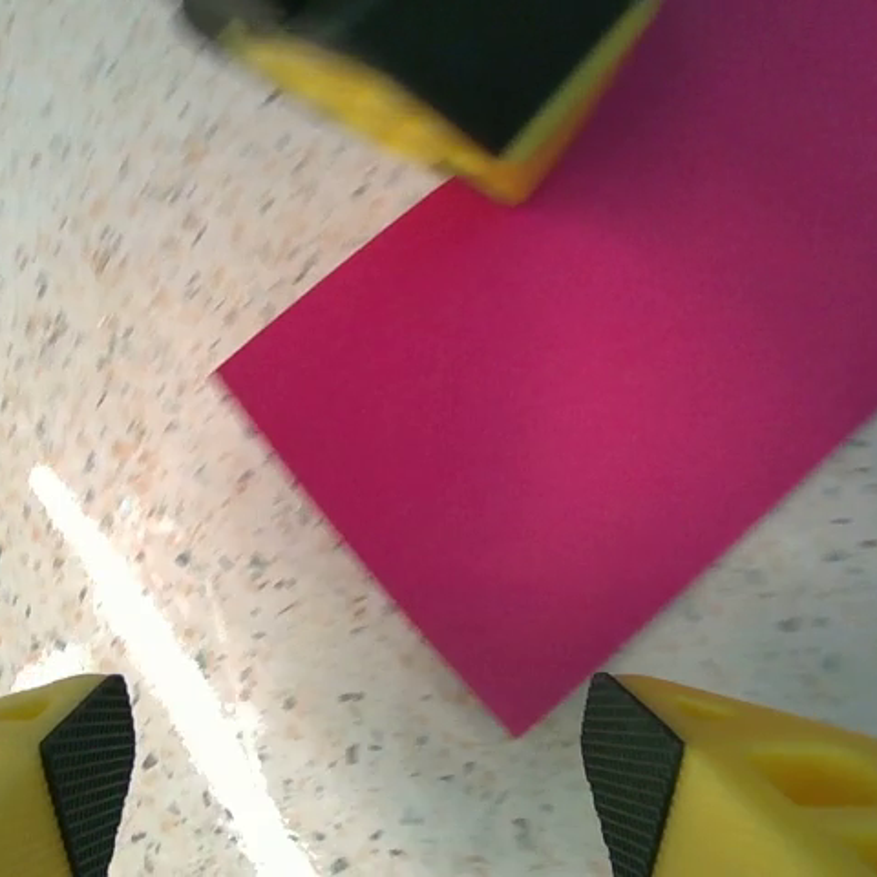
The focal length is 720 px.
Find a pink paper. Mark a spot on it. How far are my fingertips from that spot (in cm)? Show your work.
Where the fingertips would meet: pixel (358, 711), depth ≈ 9.3 cm
Pink paper: pixel (541, 402), depth ≈ 15.4 cm
Ahead = object depth − fingertip depth = 15.4 − 9.3 = 6.1 cm
Right of the fingertips ≈ 4.0 cm
Down from the fingertips ≈ -4.4 cm
Straight-line distance = √(ahead² + right² + down²) = √(6.1² + 4.0² + (-4.4)²) = 8.5 cm
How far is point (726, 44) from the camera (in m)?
0.16
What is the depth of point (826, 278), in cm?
14.9
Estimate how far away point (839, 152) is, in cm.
15.2
